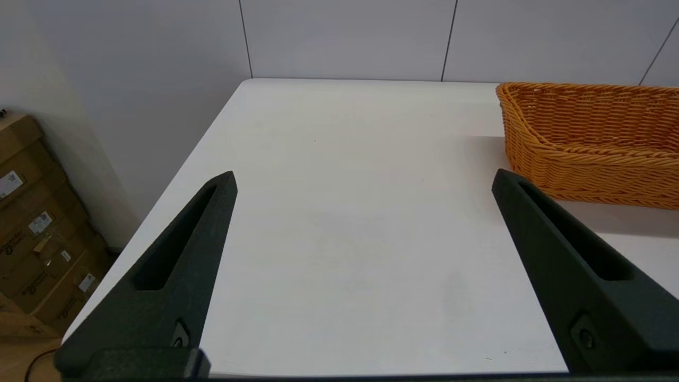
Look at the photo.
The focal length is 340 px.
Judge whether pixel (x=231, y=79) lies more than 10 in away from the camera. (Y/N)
Y
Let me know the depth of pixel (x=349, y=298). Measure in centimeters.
approx. 32.2 cm
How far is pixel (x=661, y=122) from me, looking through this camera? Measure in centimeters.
approx. 49.9 cm
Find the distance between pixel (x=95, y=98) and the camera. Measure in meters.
approx. 0.766 m
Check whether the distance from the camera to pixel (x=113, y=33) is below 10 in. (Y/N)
N
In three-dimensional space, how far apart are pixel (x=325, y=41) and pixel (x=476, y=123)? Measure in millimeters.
approx. 325 mm
